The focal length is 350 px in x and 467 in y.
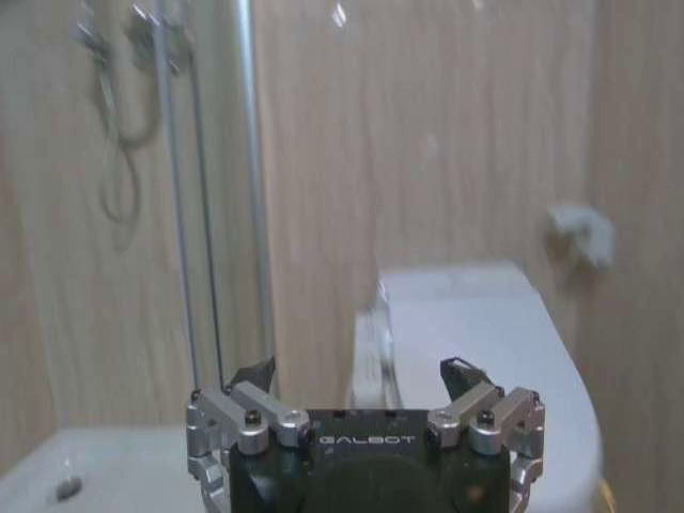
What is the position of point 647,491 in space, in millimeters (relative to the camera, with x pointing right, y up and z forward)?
(787, -443, 903)

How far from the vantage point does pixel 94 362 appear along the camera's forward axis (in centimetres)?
126.4

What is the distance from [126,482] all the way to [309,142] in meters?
1.009

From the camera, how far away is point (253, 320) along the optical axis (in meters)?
1.178

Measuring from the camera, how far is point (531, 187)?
1118 mm

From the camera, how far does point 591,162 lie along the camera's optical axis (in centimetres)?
106.2

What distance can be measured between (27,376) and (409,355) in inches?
52.68

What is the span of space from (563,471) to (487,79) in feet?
2.843

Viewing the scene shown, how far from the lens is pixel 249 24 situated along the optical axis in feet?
3.521

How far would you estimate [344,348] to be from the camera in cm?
121.6

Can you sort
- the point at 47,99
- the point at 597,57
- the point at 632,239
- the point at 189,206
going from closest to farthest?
the point at 189,206 < the point at 632,239 < the point at 597,57 < the point at 47,99

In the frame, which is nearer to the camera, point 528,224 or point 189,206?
point 189,206

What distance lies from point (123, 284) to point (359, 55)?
99.7 centimetres

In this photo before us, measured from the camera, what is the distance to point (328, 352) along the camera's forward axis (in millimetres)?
1223

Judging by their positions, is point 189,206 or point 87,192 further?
point 87,192

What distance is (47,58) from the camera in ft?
3.745

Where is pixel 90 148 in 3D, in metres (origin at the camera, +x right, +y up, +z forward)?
(-0.855, 0.292, 1.167)

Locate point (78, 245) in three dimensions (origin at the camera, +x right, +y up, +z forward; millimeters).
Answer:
(-928, 48, 1212)

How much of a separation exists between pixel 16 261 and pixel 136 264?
15.45 inches

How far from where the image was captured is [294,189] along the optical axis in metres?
1.160

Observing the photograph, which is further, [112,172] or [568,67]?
[112,172]

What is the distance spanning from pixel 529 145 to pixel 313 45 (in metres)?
0.727

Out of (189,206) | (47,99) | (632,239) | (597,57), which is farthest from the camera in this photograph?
(47,99)
